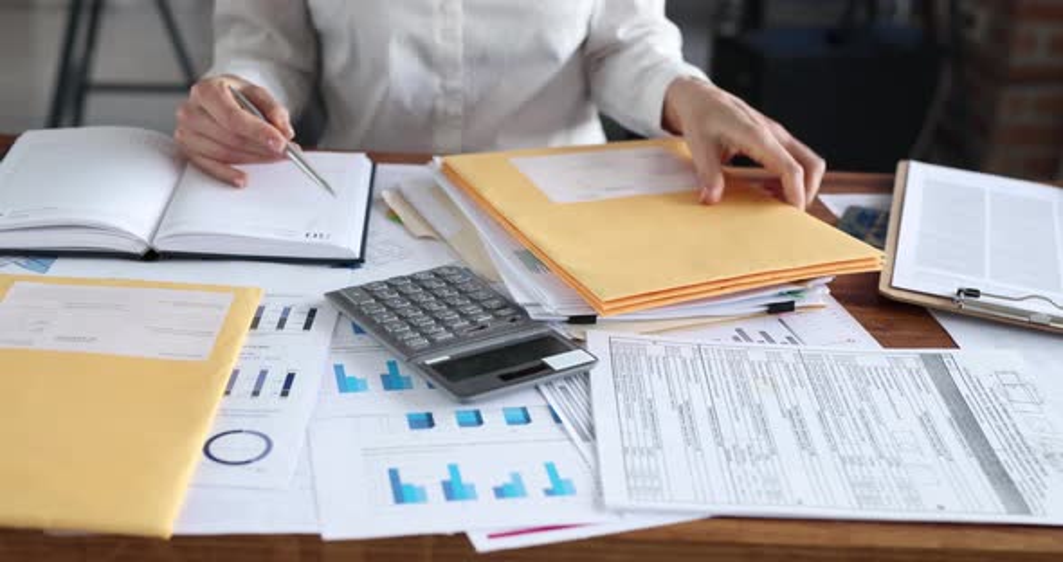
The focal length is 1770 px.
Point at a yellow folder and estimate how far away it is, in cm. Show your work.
Location: (658, 233)
Edge pixels: (449, 179), (878, 269)
Size in the image = √((878 - 449)² + (269 - 179)²) = 438 px
True size ≈ 28.8 cm
Depth = focal length · true size / size in the image = 1770 · 28.8 / 438 = 116.4 cm
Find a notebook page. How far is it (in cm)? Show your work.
Location: (274, 204)
Edge pixels: (163, 218), (366, 195)
Size in the image = √((366 - 163)² + (218 - 195)²) = 204 px
True size ≈ 14.1 cm
Depth = focal length · true size / size in the image = 1770 · 14.1 / 204 = 122.3 cm
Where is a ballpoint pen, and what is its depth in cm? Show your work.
Location: (289, 146)
Edge pixels: (229, 87), (334, 195)
Size in the image = √((334 - 229)² + (195 - 87)²) = 151 px
True size ≈ 10.8 cm
Depth = focal length · true size / size in the image = 1770 · 10.8 / 151 = 126.6 cm
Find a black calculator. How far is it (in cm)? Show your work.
Location: (460, 330)
Edge pixels: (327, 294), (586, 370)
Size in the image = √((586 - 327)² + (370 - 294)²) = 270 px
True size ≈ 16.4 cm
Depth = focal length · true size / size in the image = 1770 · 16.4 / 270 = 107.5 cm
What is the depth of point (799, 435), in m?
1.002
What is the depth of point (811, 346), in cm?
109.6
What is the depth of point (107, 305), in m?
1.082
